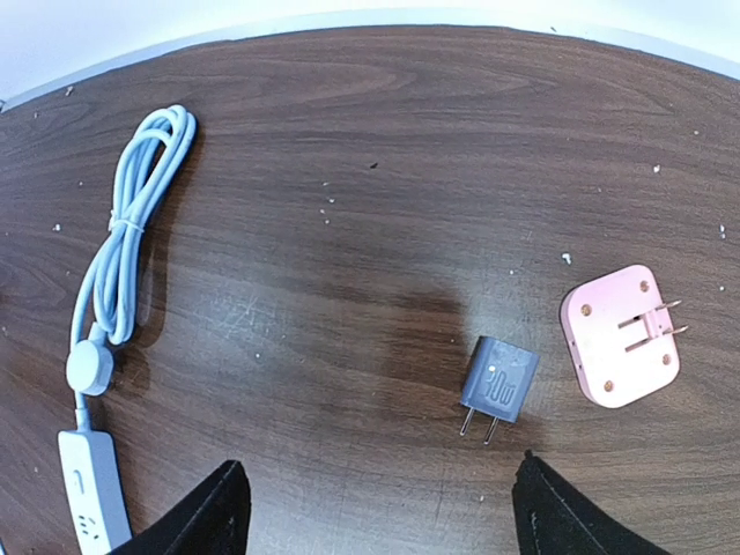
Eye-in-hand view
**Question:** I need to know if the point at x=64, y=228 is closer than 53 cm to the camera. Return JSON.
**Answer:** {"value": true}

**Question:** Camera distance of the point at x=298, y=43? (Unit: centimetres) Round it. Return JSON.
**Answer:** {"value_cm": 26}

**Question:** Where along the depth axis is the point at x=219, y=359, counting from the camera? (Unit: centimetres) Round it. Return JSON.
**Answer:** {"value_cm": 22}

**Question:** I want to know how far the point at x=89, y=278 is from the camera. (Unit: centimetres) Round it. Return JSON.
**Answer:** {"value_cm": 22}

